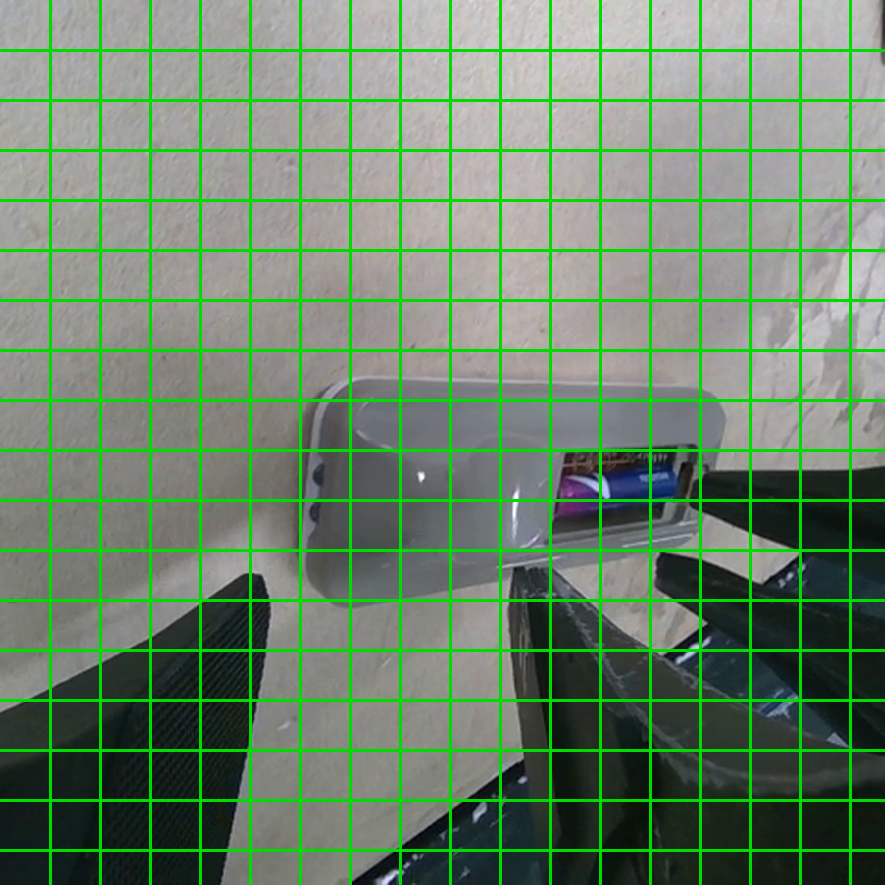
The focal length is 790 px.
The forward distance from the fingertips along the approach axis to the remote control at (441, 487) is 2.5 cm.
